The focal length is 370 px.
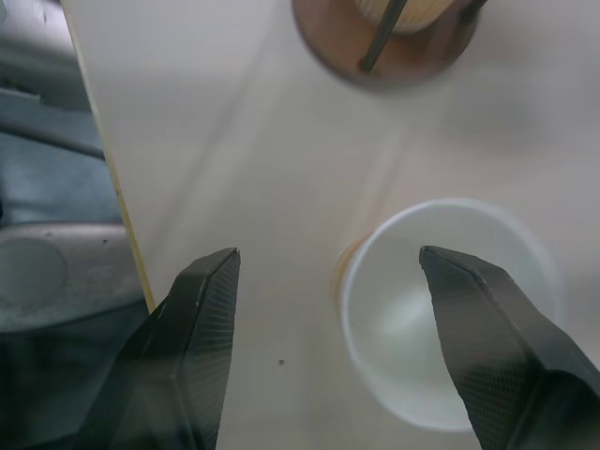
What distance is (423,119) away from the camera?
208 millimetres

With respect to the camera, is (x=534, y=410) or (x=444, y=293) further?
(x=444, y=293)

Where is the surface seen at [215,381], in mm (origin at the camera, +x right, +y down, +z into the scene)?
(-16, 31, 74)

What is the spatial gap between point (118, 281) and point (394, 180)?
27.5 cm

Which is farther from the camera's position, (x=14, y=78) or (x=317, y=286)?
(x=14, y=78)

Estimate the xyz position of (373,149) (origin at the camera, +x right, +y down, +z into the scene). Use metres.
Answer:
(0.043, -0.042, 0.205)

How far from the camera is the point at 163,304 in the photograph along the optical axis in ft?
0.233

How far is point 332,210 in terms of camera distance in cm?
20.2

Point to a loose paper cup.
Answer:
(394,319)

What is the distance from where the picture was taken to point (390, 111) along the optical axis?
8.13 inches

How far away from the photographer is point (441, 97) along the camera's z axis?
20.9cm

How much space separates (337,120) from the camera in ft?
0.669

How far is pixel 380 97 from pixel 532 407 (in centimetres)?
17.8

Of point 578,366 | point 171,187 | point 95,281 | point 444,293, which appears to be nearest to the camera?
point 578,366

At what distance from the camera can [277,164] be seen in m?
0.200

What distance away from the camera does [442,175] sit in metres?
0.207

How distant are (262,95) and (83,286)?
25.0cm
